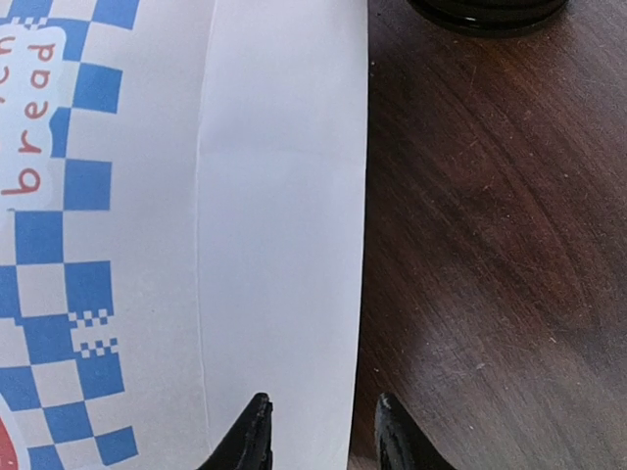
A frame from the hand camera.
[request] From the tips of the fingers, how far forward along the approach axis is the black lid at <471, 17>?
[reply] 8.2 cm.
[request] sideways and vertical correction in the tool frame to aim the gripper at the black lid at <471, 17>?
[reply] 6.6 cm right and 12.9 cm up.
